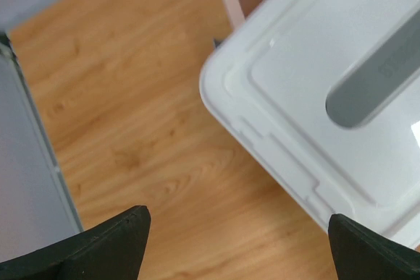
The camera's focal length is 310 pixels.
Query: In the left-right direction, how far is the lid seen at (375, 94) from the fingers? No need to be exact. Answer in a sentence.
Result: The off-center distance of the lid seen at (375, 94) from the gripper centerline is 4 in right.
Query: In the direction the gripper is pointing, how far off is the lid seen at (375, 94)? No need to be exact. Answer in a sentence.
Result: The approach-axis offset between the TCP and the lid seen at (375, 94) is 5 in.
